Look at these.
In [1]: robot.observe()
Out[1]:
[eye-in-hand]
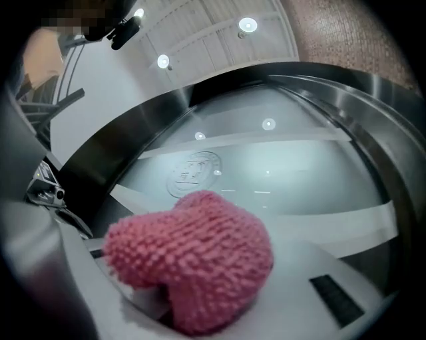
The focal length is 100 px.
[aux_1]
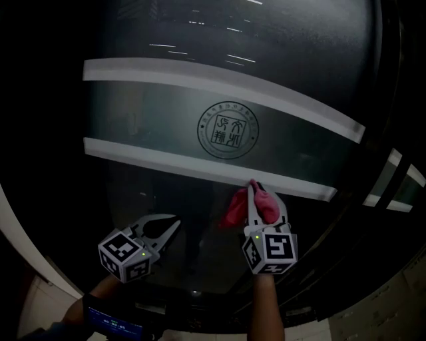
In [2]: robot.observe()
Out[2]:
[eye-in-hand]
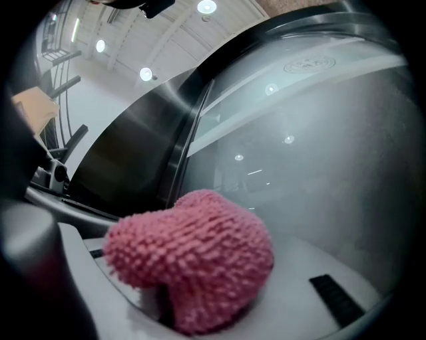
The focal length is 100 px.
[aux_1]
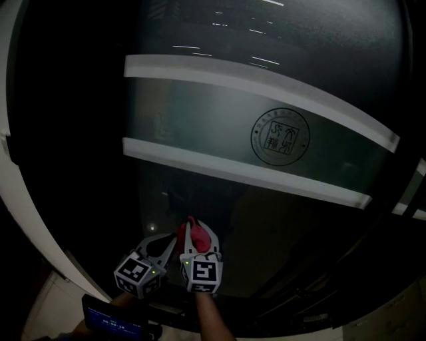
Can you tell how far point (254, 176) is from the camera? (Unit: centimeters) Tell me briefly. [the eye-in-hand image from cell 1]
Roughly 14.5 centimeters from the viewpoint.
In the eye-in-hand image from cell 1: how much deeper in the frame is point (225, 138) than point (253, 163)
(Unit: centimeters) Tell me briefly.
Estimated 8.3 centimeters.
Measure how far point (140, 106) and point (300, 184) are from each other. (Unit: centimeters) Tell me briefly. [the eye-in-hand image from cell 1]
roughly 77.9 centimeters
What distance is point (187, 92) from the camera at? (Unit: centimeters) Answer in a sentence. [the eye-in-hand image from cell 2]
It's about 52.5 centimeters away.
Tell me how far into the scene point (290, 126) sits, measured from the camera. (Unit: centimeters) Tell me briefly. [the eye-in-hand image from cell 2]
10.1 centimeters from the camera.
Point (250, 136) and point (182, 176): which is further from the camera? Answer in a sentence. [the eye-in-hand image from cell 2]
My answer is point (182, 176).
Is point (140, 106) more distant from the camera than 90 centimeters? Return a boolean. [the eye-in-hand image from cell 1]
false
